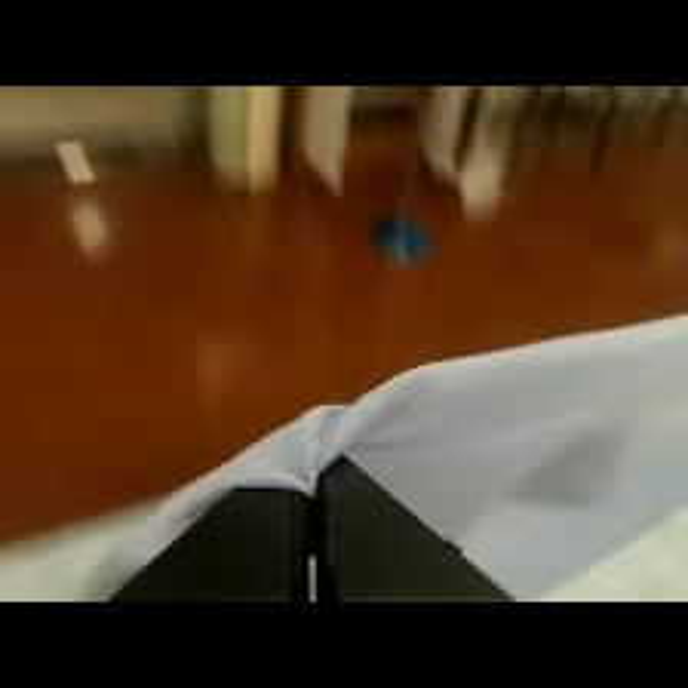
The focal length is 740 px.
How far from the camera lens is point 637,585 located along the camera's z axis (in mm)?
848

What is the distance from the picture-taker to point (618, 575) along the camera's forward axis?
855mm

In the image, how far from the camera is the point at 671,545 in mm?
898

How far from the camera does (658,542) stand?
89.8cm

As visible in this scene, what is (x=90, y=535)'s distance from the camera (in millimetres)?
816

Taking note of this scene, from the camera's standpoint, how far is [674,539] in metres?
0.904

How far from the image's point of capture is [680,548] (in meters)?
0.895

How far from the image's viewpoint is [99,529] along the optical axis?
821mm
